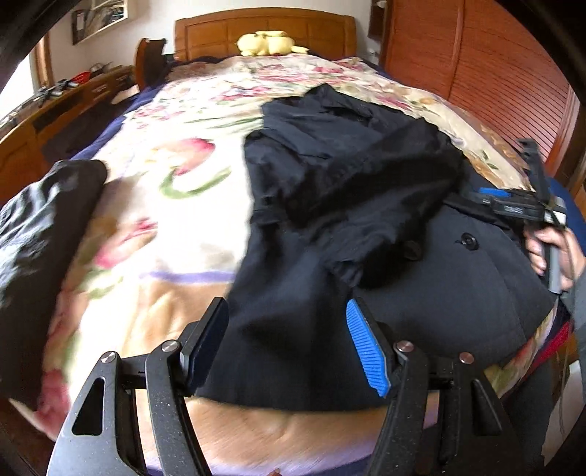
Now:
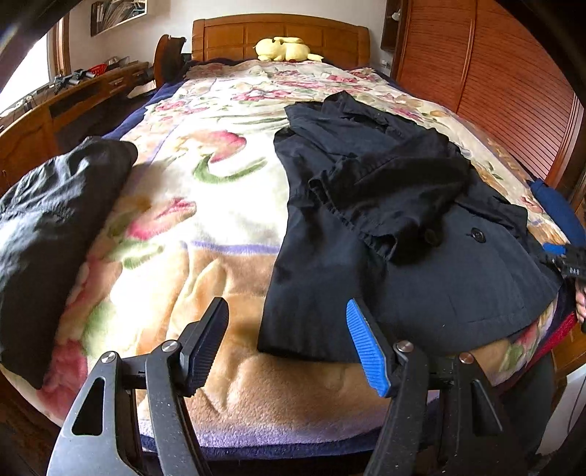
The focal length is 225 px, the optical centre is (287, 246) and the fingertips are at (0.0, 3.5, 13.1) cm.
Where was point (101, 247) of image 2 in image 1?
[74, 276]
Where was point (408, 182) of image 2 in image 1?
[387, 186]
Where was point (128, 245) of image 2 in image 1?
[95, 274]
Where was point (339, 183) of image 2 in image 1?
[297, 198]
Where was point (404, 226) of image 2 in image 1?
[375, 245]
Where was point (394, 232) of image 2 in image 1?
[361, 253]
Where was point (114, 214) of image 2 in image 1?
[86, 239]
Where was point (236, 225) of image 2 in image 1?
[194, 248]
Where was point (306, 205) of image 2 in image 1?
[267, 222]
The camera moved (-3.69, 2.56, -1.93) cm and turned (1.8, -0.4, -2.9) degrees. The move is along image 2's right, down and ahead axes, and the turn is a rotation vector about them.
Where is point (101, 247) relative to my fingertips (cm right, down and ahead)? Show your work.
Match in image 1: (74, 276)
Lens distortion: too large to triangulate
Depth by eye ≈ 18.6 cm
Right of the camera ≈ -20.6 cm
Down from the camera ≈ 0.2 cm
Offset = (right, down, depth) - fingertips = (-20.6, 0.2, 18.6) - (0.0, 3.5, 13.1) = (-20.6, -3.3, 5.5) cm
Between the fingers? no
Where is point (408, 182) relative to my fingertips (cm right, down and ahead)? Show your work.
Match in image 1: (387, 186)
Lens distortion: too large to triangulate
Depth by eye ≈ 23.5 cm
Right of the camera ≈ 14.5 cm
Down from the camera ≈ -7.7 cm
Offset = (right, down, depth) - fingertips = (14.5, -7.7, 23.5) - (0.0, 3.5, 13.1) = (14.5, -11.2, 10.4) cm
Between the fingers? no
